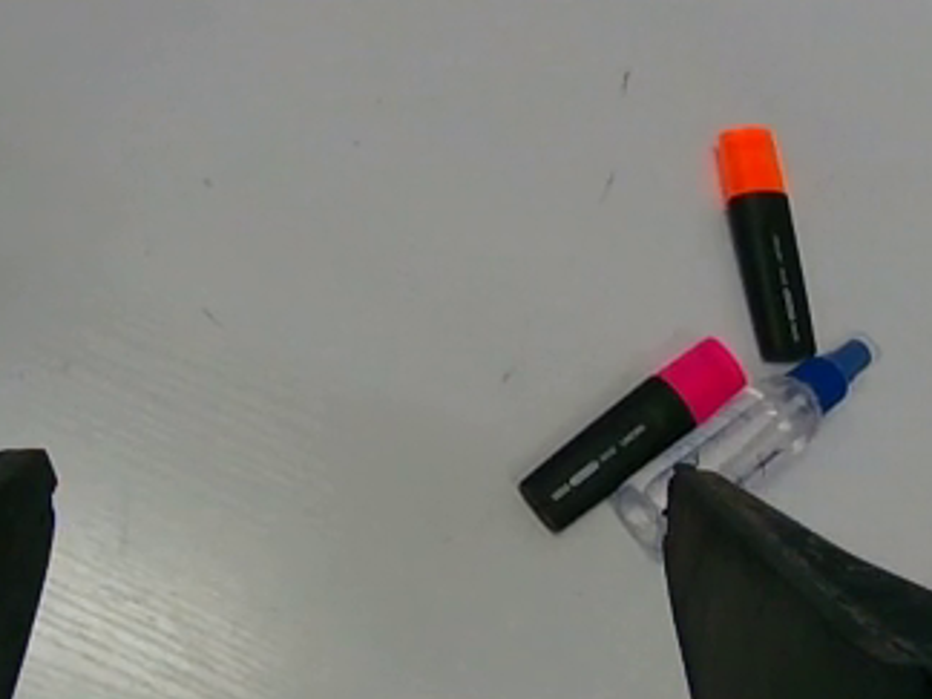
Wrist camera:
(1) What is the projected distance from the fingertips to the pink-capped marker located at 700,378 along the approach direction? Reply in plain English.
Solution: 19.5 centimeters along the approach axis.
(2) Left/right offset of the pink-capped marker located at 700,378 with respect to the end effector? Reply in plain English.
Solution: For the pink-capped marker located at 700,378: 12.3 centimeters right.
(3) Are the gripper fingertips closer than 21 centimeters to the blue cap? (Y/N)
Solution: N
